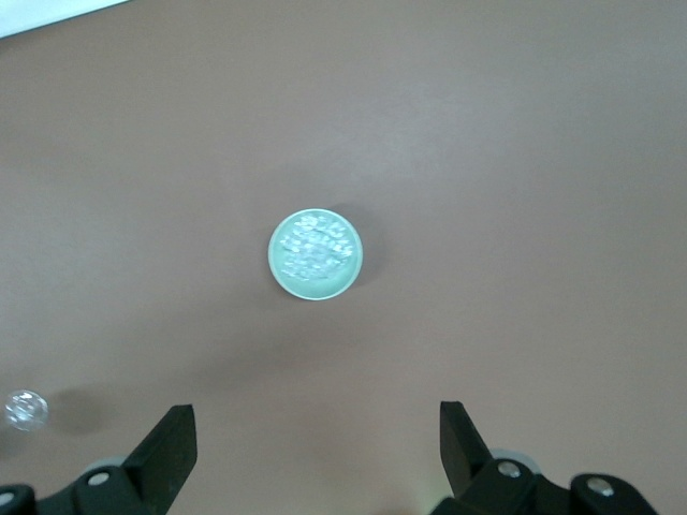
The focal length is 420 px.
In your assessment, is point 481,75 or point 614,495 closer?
point 614,495

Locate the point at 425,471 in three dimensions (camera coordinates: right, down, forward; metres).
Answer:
(0.137, 0.366, 0.710)

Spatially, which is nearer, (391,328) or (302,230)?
(302,230)

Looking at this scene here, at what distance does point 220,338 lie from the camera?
2.226 ft

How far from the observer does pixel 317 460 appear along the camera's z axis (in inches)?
27.85

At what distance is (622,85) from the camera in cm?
62.6

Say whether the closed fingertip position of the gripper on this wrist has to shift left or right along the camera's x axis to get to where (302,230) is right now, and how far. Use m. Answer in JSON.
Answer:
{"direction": "left", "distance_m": 0.055}

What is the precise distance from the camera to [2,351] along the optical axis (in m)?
0.680

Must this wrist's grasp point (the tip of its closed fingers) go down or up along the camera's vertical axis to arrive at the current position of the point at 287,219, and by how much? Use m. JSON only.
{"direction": "up", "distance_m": 0.118}

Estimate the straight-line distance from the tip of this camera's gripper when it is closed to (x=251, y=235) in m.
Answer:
0.521

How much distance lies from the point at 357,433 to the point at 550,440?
0.328 meters

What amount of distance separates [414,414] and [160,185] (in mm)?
557

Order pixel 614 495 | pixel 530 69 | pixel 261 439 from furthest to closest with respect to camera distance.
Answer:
pixel 261 439 > pixel 530 69 > pixel 614 495

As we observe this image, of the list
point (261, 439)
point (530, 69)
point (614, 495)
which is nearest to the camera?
point (614, 495)

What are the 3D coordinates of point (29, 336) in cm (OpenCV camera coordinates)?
(-52.1, 12.7, 67.7)

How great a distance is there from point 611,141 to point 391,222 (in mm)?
363

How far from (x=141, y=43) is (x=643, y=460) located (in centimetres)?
106.4

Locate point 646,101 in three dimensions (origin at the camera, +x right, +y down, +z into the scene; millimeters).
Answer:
(460, -242, 629)

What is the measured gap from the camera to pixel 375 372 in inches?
27.03

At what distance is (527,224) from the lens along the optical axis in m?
0.654

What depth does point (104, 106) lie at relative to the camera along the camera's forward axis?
0.632m

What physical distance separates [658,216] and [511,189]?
0.241m

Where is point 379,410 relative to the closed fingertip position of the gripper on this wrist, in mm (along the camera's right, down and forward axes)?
(67, 194, 531)

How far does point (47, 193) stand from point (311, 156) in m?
0.422

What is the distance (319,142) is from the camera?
0.638m

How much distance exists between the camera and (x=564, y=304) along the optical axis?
0.671m
